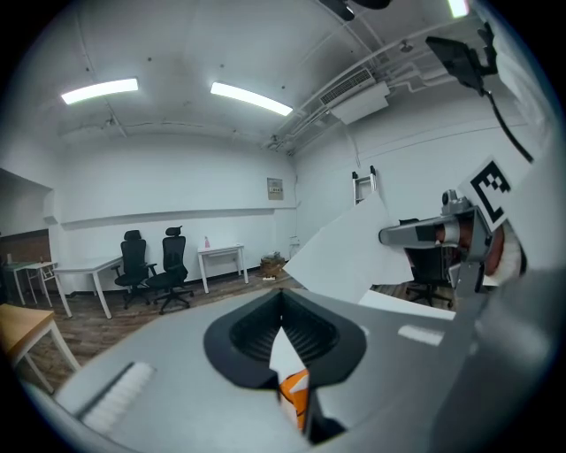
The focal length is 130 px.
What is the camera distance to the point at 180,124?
1550 millimetres

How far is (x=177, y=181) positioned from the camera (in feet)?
6.217

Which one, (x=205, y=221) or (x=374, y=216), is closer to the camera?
(x=374, y=216)

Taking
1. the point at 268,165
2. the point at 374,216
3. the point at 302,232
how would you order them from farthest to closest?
the point at 302,232
the point at 268,165
the point at 374,216

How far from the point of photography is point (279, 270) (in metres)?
2.630

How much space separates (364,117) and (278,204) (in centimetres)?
241.7

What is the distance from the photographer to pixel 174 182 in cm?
187.2

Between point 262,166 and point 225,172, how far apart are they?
811 millimetres

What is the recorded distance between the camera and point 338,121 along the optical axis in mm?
2010

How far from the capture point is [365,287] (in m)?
0.177

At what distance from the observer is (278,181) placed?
2.982 meters

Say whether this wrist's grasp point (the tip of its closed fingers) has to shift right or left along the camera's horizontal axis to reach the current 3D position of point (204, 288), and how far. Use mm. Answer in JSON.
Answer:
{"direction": "left", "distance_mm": 1258}

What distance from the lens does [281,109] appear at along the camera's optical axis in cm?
148.5

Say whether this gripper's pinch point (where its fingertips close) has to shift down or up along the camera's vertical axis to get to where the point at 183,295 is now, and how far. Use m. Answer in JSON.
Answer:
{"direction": "down", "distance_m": 1.038}

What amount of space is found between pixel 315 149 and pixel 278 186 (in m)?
1.171

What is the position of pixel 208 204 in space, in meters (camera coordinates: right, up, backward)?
(-1.268, 0.376, -2.210)

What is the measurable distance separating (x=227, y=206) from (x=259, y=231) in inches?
32.61

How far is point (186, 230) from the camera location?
2.055 metres

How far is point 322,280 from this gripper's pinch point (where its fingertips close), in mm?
92

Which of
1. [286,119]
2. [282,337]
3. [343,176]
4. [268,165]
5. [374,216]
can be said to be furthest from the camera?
[268,165]

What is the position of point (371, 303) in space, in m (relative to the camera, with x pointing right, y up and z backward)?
(0.353, -0.295, -0.407)

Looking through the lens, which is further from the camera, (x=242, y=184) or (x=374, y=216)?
(x=242, y=184)

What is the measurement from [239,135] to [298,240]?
270.4 centimetres

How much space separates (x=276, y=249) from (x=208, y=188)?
1903mm

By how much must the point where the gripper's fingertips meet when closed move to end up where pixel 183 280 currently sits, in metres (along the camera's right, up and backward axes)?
(-1.303, -0.682, -1.400)

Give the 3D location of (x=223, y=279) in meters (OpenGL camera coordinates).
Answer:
(-1.063, -1.016, -2.333)
